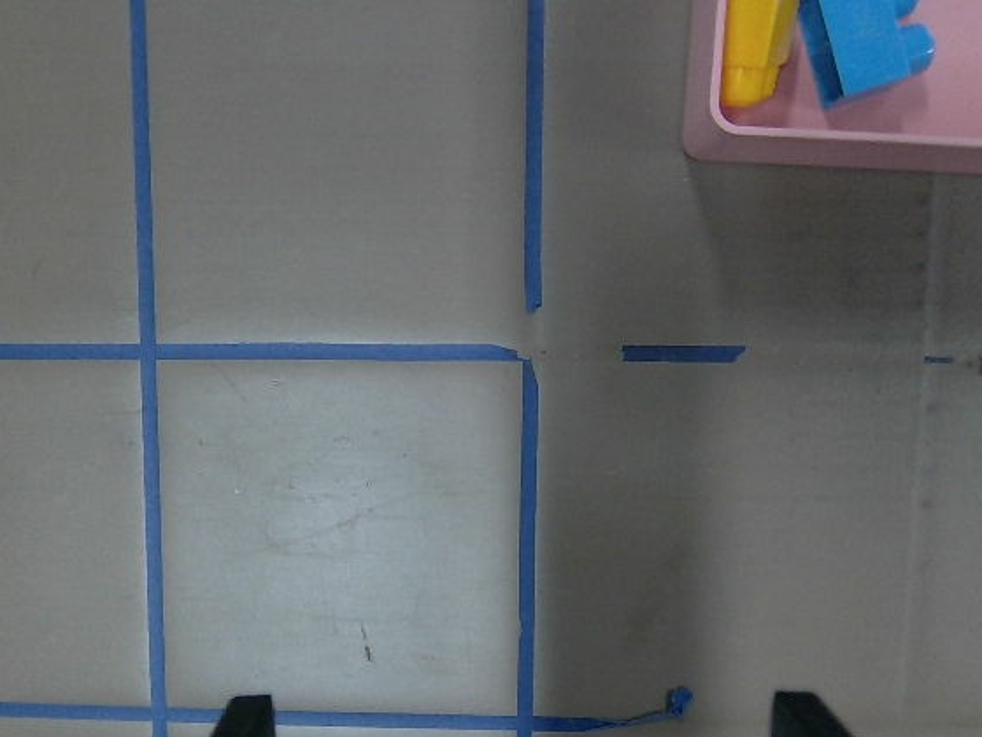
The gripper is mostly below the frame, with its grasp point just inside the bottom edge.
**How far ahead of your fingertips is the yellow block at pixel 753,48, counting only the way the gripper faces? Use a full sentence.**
The gripper's remaining advance to be level with the yellow block at pixel 753,48 is 28.3 centimeters.

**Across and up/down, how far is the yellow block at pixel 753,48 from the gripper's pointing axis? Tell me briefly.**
Shift 13.7 centimeters to the right and 21.7 centimeters up.

